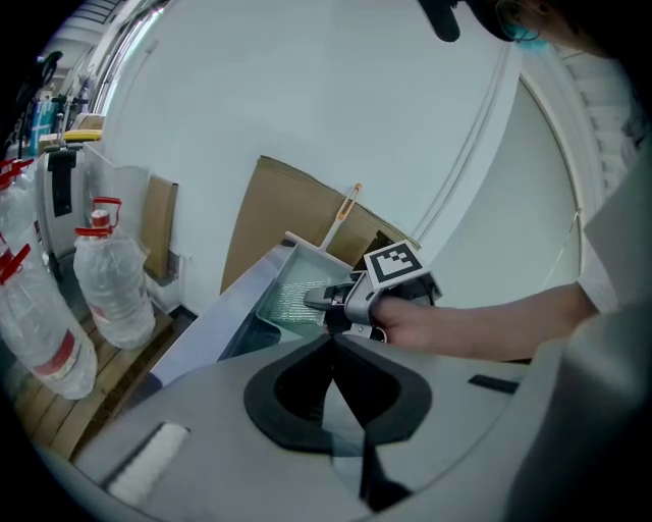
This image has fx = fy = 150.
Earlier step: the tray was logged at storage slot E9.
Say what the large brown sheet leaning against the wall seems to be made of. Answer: Cardboard
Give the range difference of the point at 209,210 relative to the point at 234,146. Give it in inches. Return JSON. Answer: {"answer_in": 3.6}
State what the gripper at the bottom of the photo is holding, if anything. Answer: Nothing that can be seen
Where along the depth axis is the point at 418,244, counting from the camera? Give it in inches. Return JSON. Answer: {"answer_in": 19.2}
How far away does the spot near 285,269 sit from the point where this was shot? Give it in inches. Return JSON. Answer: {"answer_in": 13.4}
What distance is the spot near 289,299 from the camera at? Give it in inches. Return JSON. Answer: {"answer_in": 11.3}
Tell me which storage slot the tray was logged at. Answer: The tray was logged at storage slot E9.
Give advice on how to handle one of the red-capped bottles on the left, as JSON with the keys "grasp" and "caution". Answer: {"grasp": "lift it by the red handle at the neck", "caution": "avoid squeezing the thin plastic sides"}
